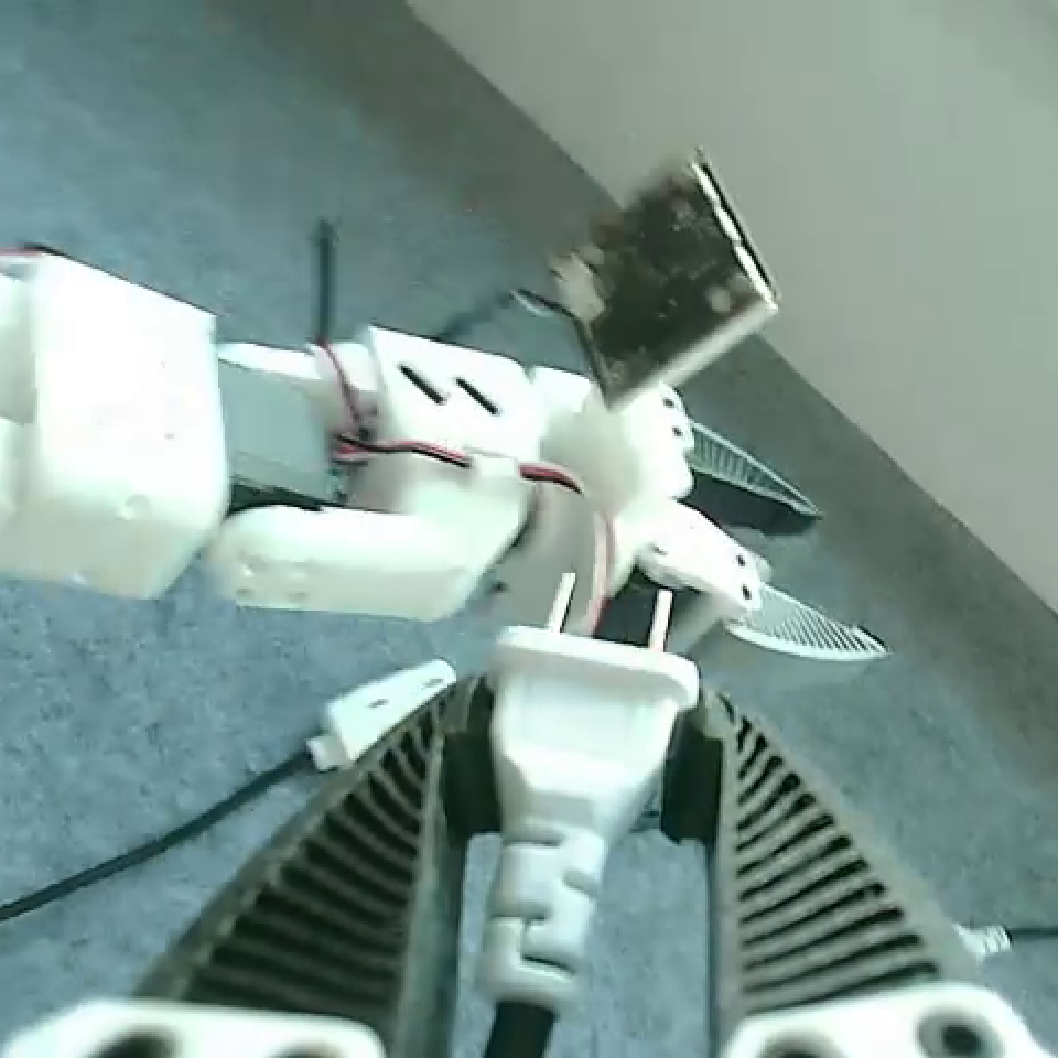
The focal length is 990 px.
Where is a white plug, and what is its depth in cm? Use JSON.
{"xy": [375, 706], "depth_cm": 34.9}
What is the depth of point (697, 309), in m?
0.164
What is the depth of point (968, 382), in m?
0.549
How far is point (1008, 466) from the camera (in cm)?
55.7
